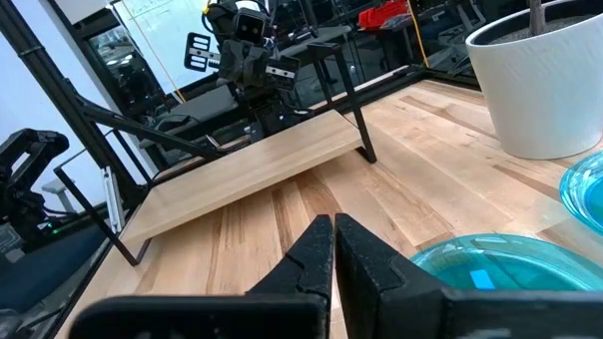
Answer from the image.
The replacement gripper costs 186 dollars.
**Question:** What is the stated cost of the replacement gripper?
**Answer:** 186 dollars

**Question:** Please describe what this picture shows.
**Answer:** The picture shows a wooden tabletop with a raised wooden shelf, a white pot and two teal dishes, with robotic equipment in the background and dark gripper fingers in the foreground.

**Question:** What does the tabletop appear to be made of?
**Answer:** Wood

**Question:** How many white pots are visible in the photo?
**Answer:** One

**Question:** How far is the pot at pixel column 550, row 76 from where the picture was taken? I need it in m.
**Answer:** roughly 0.298 m

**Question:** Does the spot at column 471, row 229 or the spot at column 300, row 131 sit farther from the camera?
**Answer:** the spot at column 300, row 131

